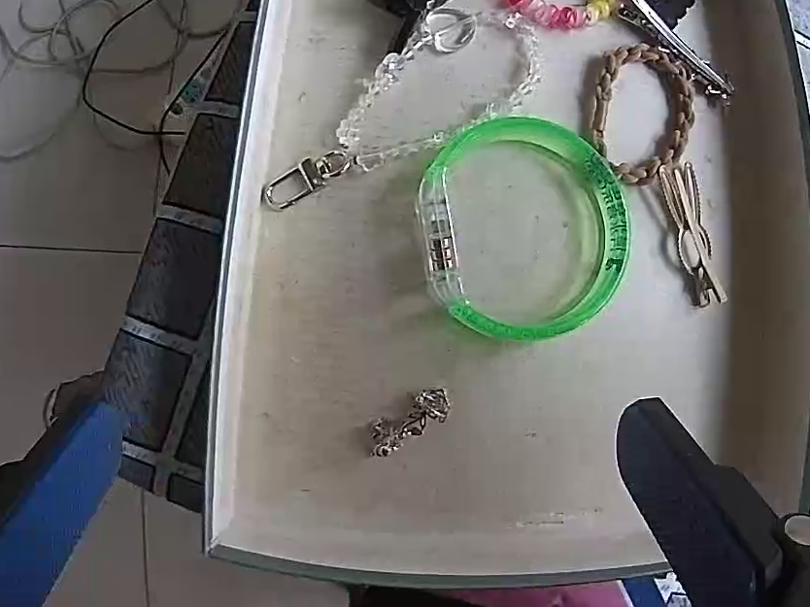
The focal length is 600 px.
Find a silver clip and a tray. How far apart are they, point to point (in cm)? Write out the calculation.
Silver clip: at (310, 172), depth ≈ 21.3 cm
Tray: at (331, 329), depth ≈ 20.3 cm
Offset in the image plane ≈ 5.5 cm
Depth offset = 21.3 − 20.3 = 1.0 cm
Total distance = √(offset in the image plane² + depth offset²) = √(5.5² + 1.0²) = 5.6 cm
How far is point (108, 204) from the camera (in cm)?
78.4
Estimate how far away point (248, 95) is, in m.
0.185
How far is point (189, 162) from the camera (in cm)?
21.8
